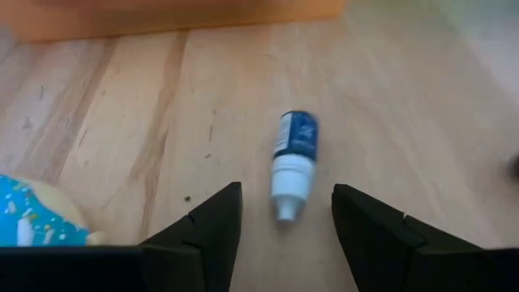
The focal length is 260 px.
Follow the gripper's pointing line: does it get within 1 in of the small bottle?
Yes
How far is the blue-iced donut from the end effector fingertips? Give it in inches. Just the number.
3.4
